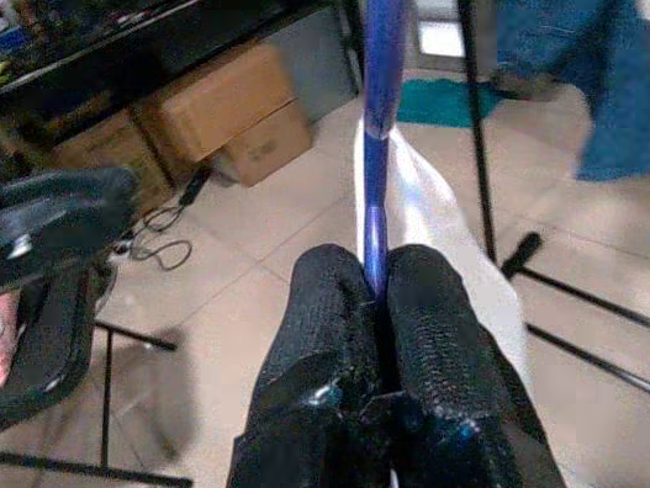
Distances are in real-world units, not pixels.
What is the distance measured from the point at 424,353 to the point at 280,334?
21mm

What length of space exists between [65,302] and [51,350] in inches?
4.69

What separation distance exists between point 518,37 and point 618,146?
0.175 metres

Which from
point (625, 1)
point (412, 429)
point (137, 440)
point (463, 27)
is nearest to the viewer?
point (412, 429)

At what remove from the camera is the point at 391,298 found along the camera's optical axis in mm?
79

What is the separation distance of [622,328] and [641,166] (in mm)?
477

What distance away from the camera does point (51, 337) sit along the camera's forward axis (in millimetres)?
927

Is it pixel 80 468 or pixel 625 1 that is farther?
pixel 80 468

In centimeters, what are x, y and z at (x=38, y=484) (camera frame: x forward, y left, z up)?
(119.6, 65.8, -55.4)

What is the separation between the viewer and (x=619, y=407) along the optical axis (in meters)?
0.835

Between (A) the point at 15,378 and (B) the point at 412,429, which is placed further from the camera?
(A) the point at 15,378

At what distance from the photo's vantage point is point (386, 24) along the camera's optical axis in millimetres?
70

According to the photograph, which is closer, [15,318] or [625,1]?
[625,1]

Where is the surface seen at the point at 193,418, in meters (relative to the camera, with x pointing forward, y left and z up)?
(1.147, 0.295, -0.390)

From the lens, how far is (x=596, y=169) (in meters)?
0.590

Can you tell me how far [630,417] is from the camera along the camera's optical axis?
2.696ft

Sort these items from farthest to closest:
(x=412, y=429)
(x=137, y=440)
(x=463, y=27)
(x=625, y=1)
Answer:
1. (x=137, y=440)
2. (x=463, y=27)
3. (x=625, y=1)
4. (x=412, y=429)

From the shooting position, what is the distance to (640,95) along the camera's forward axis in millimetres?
543

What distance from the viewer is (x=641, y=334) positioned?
907 mm

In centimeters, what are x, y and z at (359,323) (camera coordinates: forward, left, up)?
(7.2, -0.5, -1.1)

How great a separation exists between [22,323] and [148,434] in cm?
38.3

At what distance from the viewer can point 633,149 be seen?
56.2 centimetres

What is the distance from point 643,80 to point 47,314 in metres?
1.037
